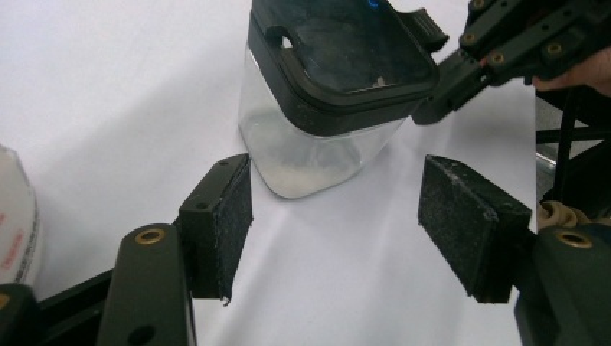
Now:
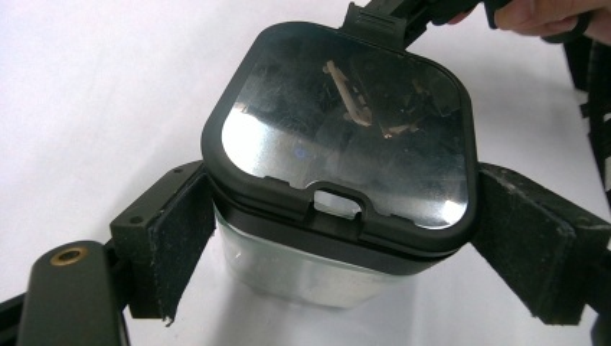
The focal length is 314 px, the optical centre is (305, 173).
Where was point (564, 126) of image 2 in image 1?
[519, 99]
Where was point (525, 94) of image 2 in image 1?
hidden
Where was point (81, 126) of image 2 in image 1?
[147, 24]
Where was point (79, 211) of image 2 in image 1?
[144, 78]
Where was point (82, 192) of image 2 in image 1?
[147, 67]
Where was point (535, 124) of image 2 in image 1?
[496, 93]
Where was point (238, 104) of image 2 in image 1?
out of view
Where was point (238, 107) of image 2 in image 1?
out of view
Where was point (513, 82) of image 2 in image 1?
hidden
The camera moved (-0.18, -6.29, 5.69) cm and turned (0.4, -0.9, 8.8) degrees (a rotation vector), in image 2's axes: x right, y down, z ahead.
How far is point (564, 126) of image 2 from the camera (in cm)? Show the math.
Match in image 1: (519, 99)
Lens distortion: small
Without the rotation = (519, 99) rotated by (-0.4, 0.9, -8.8) degrees = (512, 68)
Disparity in y = 68 − 126 = -58 px
Pixels from centre = 68 − 173 = -105 px
Depth = (focal length × move down − pixels from centre × move ahead) / disparity = (314 × (-6.29) − (-105) × 5.69) / (-58) = (-1975.06 − (-597.45)) / (-58) = -1377.61 / (-58) = 23.8 cm
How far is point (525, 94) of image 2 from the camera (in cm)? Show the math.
Match in image 1: hidden, so can't triangulate
Depth ≈ 24.9 cm
